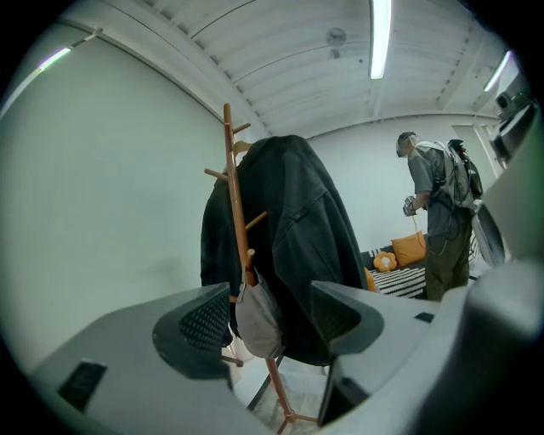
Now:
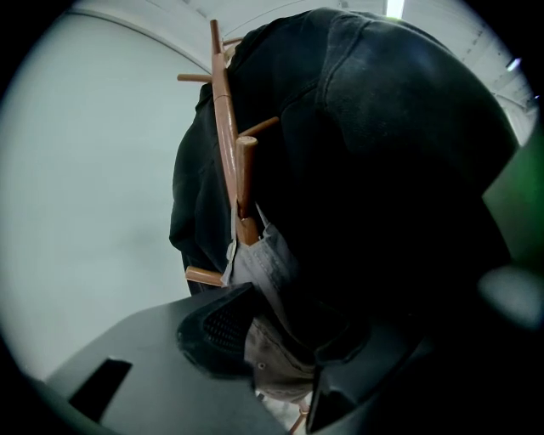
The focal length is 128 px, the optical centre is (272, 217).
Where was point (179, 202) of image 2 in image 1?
[206, 253]
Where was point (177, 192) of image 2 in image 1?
[205, 246]
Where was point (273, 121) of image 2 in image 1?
[264, 215]
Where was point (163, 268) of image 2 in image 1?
[177, 290]
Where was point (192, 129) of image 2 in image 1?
[212, 200]
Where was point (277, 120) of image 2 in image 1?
[266, 214]
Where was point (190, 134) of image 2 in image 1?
[211, 204]
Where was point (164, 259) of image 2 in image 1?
[179, 284]
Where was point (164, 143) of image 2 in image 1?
[182, 189]
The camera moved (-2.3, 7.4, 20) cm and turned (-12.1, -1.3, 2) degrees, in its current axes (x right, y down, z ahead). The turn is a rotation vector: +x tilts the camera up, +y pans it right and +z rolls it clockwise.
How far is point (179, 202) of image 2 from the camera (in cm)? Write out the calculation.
Same point in image 1: (206, 253)
Lens distortion: too large to triangulate
Depth by eye ≈ 24.0 cm
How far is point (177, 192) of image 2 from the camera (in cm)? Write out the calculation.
Same point in image 1: (205, 246)
Lens distortion: too large to triangulate
Depth by eye ≈ 24.6 cm
